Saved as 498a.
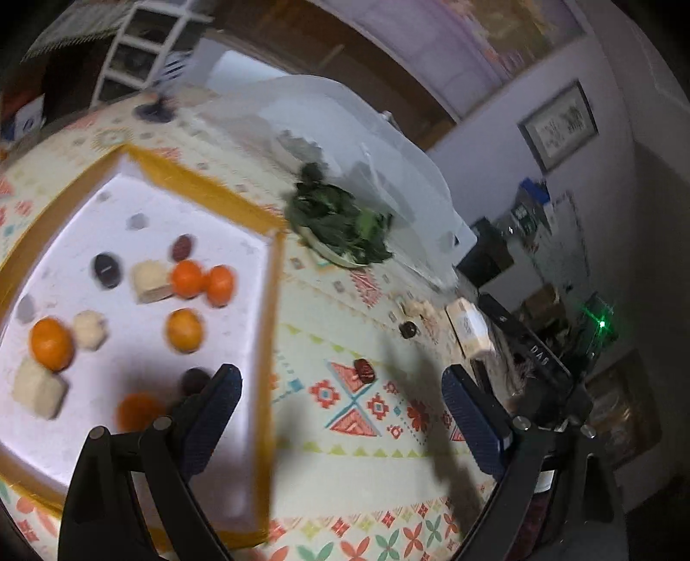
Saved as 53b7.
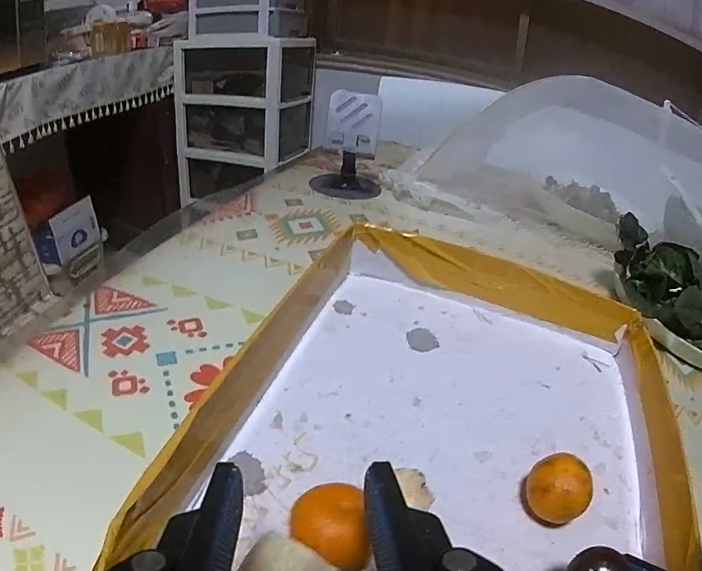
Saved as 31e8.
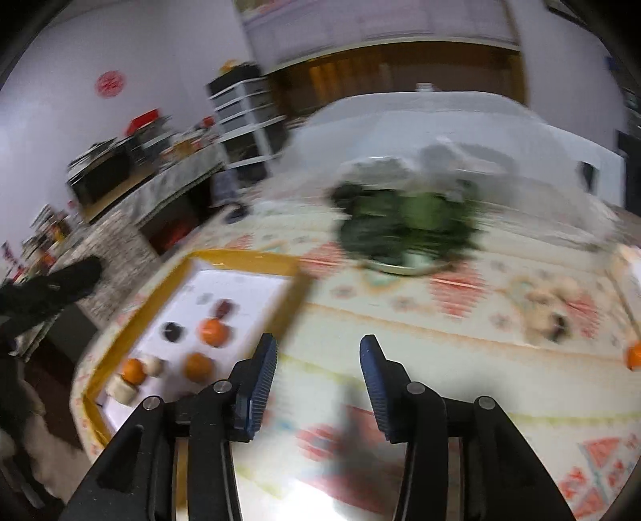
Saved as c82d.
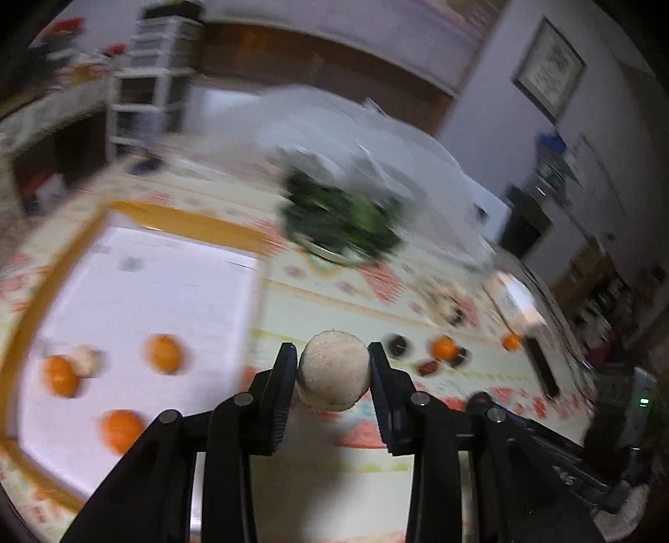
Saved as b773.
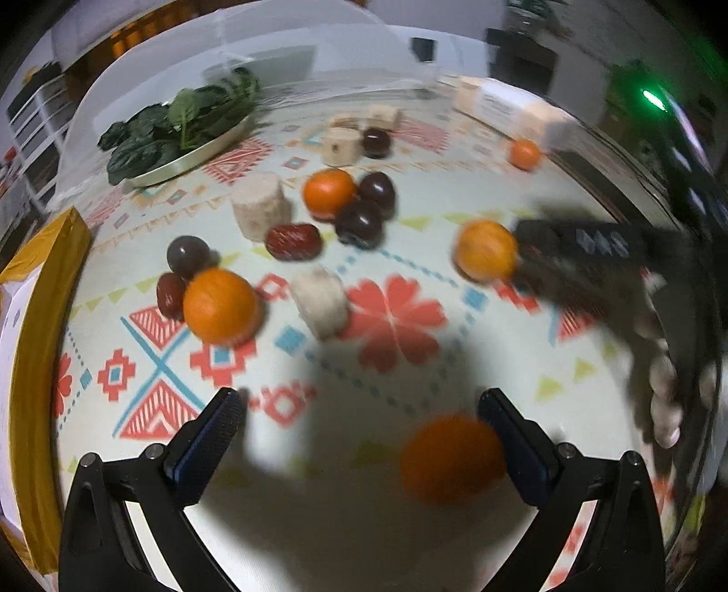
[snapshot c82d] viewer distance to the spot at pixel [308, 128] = 18.7 in
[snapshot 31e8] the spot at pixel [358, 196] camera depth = 12.3 in
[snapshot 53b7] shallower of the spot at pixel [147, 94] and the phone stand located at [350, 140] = The phone stand located at [350, 140]
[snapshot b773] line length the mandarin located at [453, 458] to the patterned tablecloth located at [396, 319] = 2.8 in
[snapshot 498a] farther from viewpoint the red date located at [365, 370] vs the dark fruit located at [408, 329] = The dark fruit
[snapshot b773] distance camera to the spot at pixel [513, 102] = 8.5 in
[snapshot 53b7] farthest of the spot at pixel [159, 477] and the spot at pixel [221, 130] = The spot at pixel [221, 130]
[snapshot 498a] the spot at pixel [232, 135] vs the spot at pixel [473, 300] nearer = The spot at pixel [232, 135]
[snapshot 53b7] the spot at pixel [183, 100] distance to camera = 54.6 in
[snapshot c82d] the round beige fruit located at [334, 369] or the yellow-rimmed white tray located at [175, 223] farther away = The yellow-rimmed white tray
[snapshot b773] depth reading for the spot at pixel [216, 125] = 7.8 in
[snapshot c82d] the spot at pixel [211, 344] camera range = 8.4 in
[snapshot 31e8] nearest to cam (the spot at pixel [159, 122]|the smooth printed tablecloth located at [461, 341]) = The smooth printed tablecloth located at [461, 341]
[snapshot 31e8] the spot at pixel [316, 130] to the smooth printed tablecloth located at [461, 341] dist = 17.9 in
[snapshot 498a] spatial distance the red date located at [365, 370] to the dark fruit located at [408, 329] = 5.4 in
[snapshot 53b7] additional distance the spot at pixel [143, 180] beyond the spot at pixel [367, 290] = 48.2 in
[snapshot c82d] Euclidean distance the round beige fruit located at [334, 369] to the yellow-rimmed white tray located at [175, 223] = 10.7 in
